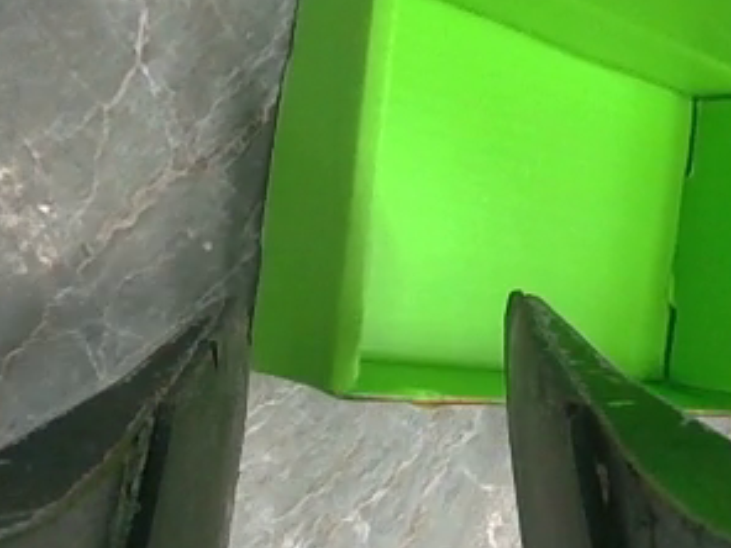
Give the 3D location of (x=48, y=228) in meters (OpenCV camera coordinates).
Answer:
(-0.049, -0.007, 0.152)

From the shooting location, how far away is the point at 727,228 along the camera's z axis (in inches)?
9.32

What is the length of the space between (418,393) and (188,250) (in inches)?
1.85

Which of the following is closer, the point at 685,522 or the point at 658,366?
the point at 685,522

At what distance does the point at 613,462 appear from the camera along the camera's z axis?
0.087m

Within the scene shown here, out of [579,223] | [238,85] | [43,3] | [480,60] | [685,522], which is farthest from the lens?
[579,223]

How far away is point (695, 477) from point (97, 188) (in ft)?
0.353

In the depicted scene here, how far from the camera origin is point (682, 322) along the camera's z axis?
0.243 m

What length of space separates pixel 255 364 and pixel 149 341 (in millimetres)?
19

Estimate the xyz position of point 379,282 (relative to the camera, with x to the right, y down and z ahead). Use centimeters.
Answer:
(0.3, 0.1, 19.0)

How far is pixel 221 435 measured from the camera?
5.02 inches

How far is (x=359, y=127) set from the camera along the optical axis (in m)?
0.156

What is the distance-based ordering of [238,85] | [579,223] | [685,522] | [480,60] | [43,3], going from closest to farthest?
[685,522] < [43,3] < [238,85] < [480,60] < [579,223]

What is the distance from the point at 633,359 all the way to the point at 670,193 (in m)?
0.043

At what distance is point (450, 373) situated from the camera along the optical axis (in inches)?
7.63

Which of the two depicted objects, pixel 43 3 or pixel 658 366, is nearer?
pixel 43 3

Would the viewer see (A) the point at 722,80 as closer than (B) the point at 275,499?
No

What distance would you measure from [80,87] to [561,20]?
9.9 centimetres

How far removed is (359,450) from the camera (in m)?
0.192

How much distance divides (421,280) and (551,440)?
0.090 metres

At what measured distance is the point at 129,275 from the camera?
0.528 ft

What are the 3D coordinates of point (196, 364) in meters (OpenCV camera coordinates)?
(-0.020, 0.011, 0.117)

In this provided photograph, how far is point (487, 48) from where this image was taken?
0.665 ft
